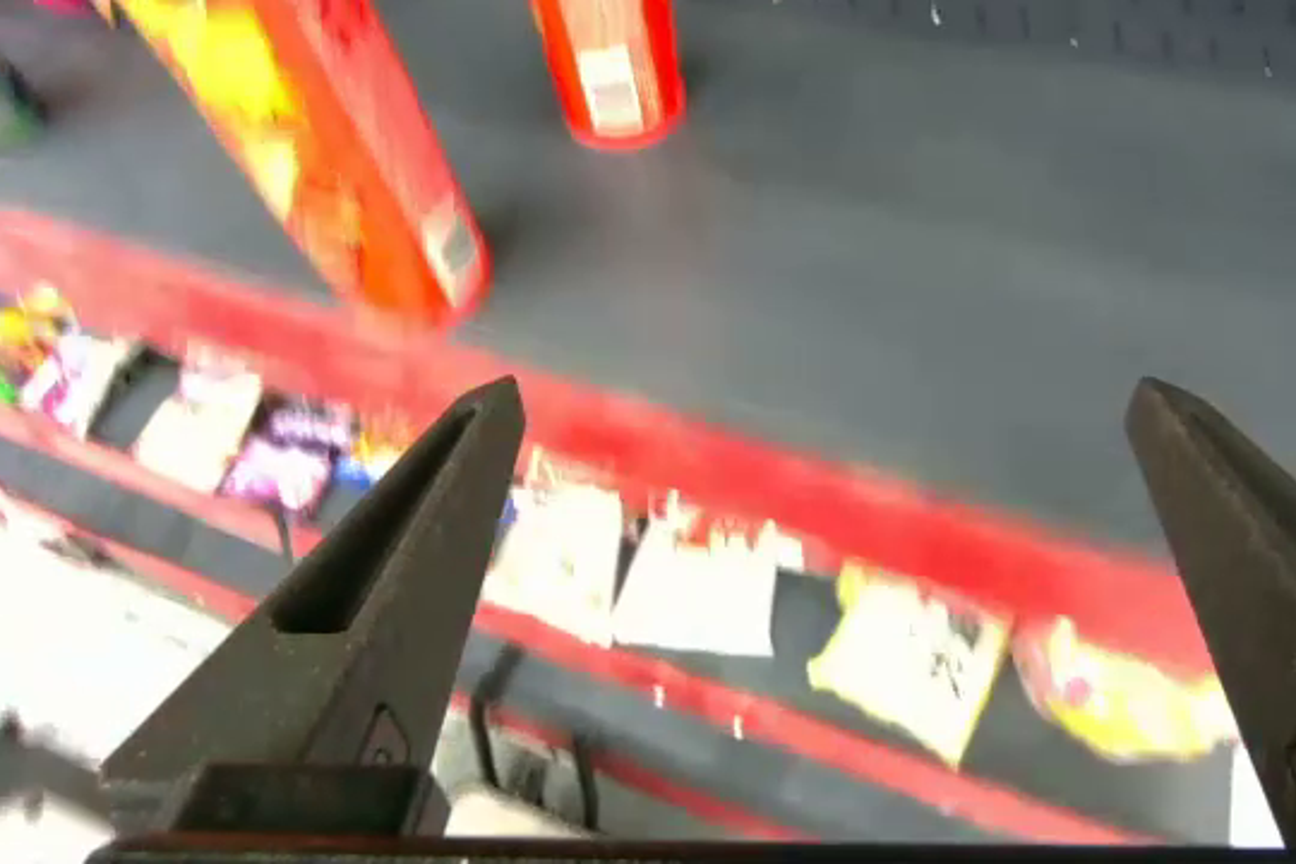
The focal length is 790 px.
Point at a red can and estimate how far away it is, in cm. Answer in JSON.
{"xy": [610, 37], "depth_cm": 36.7}
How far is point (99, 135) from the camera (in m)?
0.431
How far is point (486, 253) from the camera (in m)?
0.343
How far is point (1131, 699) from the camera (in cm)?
58.3
